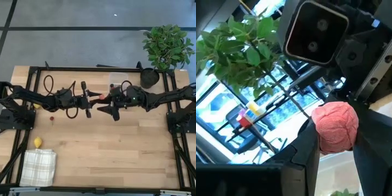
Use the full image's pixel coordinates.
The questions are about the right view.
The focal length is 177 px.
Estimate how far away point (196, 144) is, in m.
3.67
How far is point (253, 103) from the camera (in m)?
2.15
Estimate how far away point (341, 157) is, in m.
0.34
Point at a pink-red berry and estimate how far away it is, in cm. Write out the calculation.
Location: (335, 126)
Edges: (330, 102), (343, 151)
Size in the image = sqrt((343 - 330)**2 + (151 - 102)**2) = 51 px
Actual size ~ 3.1 cm
Distance = focal length * actual size / size in the image = 177 * 3.1 / 51 = 10.8 cm
